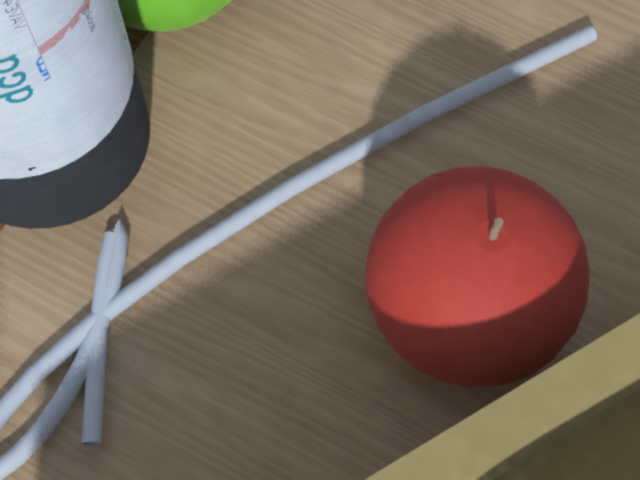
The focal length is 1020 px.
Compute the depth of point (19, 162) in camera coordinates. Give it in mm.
Approximately 314 millimetres.
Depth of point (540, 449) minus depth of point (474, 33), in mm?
Approximately -69 millimetres.
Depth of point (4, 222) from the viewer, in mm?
Approximately 359 millimetres.
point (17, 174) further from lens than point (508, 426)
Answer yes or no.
Yes.
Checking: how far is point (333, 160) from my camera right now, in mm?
Approximately 365 millimetres.
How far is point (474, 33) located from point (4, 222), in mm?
Approximately 190 millimetres.
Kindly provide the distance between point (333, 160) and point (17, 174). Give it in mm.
Approximately 110 millimetres.
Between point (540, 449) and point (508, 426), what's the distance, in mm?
Approximately 73 millimetres.
